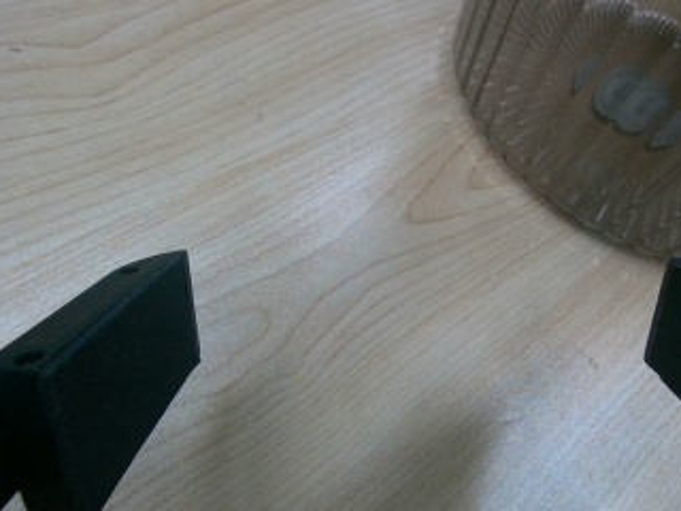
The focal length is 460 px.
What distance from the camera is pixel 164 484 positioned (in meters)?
0.103

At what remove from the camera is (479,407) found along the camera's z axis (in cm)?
11.8

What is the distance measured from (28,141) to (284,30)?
98mm

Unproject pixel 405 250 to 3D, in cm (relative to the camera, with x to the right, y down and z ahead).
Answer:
(2.0, -0.2, 14.0)

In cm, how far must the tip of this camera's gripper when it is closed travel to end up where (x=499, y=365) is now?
3.6

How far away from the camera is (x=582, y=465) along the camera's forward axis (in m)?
0.113

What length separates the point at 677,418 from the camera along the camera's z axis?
122 mm

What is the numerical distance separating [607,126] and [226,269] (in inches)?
4.46

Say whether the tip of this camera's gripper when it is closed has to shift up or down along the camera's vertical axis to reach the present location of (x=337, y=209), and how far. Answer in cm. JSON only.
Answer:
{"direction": "up", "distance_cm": 2.2}

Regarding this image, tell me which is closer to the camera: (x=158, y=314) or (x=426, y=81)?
(x=158, y=314)

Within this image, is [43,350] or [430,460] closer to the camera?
[43,350]

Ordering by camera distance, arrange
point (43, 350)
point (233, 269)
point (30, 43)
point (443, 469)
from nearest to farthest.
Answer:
point (43, 350) → point (443, 469) → point (233, 269) → point (30, 43)

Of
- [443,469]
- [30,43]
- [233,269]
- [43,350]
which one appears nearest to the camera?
[43,350]

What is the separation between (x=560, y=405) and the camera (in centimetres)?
12.0

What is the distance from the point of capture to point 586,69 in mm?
120

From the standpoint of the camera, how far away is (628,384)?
0.126m

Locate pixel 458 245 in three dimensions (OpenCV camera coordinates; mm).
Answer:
(37, -3, 143)

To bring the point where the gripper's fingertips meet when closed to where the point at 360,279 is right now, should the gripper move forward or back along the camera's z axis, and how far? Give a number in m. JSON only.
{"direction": "forward", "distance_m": 0.021}

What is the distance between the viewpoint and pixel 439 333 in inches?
5.01

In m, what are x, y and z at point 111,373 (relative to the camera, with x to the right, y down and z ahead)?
(-0.032, 0.016, 0.067)

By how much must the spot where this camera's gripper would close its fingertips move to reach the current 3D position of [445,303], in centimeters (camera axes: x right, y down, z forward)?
(1.2, 0.6, 2.0)

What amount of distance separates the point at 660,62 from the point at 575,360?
8.1cm

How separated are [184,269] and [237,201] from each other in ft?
0.191

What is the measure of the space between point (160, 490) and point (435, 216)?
4.10 inches

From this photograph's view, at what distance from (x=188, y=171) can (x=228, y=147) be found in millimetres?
15

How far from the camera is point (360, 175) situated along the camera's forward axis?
152 millimetres

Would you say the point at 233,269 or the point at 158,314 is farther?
the point at 233,269
